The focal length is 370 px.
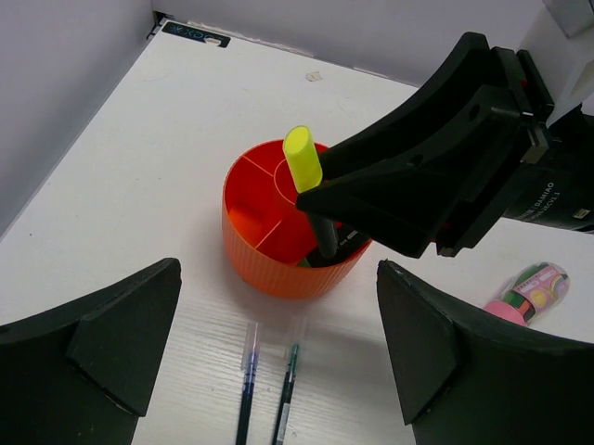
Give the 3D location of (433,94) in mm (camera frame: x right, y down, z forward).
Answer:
(75, -69, 188)

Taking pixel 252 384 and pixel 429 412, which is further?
pixel 252 384

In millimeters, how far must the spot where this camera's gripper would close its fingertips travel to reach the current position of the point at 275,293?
214

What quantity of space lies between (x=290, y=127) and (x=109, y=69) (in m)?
0.293

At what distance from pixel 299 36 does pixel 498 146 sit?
582 millimetres

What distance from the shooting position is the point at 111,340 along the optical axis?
9.5cm

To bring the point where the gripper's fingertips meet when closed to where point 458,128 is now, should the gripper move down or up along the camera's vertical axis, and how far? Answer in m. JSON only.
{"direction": "up", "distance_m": 0.059}

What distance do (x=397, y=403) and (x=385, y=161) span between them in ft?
0.859

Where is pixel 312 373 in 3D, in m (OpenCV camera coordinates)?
(0.021, 0.141, 0.348)

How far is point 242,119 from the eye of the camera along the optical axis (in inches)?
20.42

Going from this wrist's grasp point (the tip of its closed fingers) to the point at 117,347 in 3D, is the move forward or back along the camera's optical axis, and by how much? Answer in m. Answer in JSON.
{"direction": "back", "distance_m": 0.051}

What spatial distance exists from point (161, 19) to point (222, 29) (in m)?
0.116

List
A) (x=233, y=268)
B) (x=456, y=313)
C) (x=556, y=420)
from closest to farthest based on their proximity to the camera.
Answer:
(x=556, y=420), (x=456, y=313), (x=233, y=268)

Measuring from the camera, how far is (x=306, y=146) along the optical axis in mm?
202

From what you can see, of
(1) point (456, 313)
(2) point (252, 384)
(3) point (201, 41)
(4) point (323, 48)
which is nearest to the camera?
(1) point (456, 313)

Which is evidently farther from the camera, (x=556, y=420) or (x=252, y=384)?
(x=252, y=384)

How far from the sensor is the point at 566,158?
0.551 ft

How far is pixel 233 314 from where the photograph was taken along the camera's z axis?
366 mm

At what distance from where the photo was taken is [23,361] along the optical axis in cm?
6.4

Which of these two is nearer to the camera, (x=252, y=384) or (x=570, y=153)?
(x=570, y=153)

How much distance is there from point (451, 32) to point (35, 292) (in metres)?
0.679

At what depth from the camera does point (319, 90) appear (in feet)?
1.919

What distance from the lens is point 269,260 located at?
1.020 feet

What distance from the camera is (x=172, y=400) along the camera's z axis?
1.038 ft

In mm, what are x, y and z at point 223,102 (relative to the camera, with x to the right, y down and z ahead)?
(-98, -181, 531)

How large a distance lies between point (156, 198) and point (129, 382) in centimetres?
34.5

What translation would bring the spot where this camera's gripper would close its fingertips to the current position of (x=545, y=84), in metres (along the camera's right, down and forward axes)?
(0.113, -0.077, 0.003)
